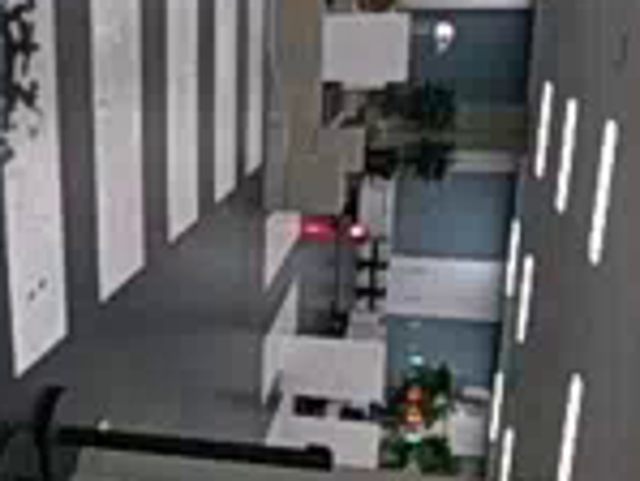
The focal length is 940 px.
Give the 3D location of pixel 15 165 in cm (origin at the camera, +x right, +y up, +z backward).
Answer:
(-84.8, 21.2, -251.6)

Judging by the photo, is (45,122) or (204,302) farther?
(204,302)

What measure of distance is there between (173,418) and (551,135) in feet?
28.102

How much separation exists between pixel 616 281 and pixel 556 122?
434.7 centimetres

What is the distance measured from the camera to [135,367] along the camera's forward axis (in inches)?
149.07

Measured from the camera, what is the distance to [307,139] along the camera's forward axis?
7539 mm

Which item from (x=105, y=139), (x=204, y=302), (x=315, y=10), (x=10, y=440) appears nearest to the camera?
(x=10, y=440)

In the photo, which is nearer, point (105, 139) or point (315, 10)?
point (105, 139)

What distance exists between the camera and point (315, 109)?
25.944 feet

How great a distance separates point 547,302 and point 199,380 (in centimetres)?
694.9

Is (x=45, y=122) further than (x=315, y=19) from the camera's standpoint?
No

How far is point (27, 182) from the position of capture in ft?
8.562

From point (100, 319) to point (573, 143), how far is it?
26.809 feet

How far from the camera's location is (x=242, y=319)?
246.37 inches

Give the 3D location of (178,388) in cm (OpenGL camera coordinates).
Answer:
(-70.6, -73.4, -453.4)

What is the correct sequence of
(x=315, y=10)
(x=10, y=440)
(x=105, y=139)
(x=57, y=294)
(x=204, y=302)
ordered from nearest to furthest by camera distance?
(x=10, y=440)
(x=57, y=294)
(x=105, y=139)
(x=204, y=302)
(x=315, y=10)

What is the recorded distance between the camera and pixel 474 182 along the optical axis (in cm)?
1472.9

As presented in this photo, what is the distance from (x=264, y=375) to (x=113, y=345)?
3.859 metres

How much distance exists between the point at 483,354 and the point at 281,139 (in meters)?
8.895

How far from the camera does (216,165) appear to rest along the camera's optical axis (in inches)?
202.66

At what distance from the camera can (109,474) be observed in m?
3.147

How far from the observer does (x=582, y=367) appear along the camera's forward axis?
8.862 metres

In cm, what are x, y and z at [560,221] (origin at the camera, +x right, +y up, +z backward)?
(258.8, 18.9, -1091.4)
